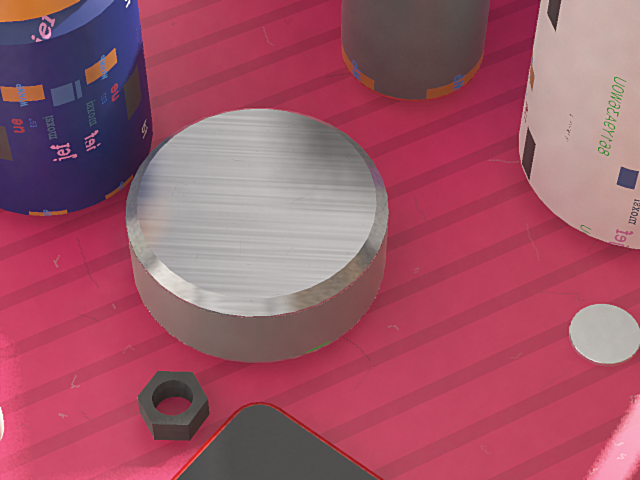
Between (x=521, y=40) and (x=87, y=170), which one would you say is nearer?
(x=87, y=170)

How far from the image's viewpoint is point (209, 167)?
52.8 centimetres

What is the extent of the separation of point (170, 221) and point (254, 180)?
0.03m

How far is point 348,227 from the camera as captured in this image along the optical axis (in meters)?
0.51

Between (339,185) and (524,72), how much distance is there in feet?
0.37

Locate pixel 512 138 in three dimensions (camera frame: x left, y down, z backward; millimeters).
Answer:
(-69, -36, -582)

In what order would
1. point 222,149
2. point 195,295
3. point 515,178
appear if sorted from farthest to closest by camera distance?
1. point 515,178
2. point 222,149
3. point 195,295

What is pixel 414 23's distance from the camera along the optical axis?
0.55m

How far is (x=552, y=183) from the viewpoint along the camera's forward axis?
21.47 inches

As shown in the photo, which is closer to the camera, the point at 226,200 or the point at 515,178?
the point at 226,200

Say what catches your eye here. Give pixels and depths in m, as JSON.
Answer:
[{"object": "nut", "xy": [168, 389], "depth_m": 0.513}]

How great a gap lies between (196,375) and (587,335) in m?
0.13

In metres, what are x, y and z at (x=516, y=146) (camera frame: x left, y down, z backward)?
(-0.070, -0.033, -0.580)

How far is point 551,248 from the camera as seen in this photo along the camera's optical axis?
553 millimetres

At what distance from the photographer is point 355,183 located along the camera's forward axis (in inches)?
20.65

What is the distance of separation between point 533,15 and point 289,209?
0.15m

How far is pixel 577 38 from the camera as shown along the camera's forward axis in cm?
49.0

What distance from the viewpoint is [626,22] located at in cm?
46.9
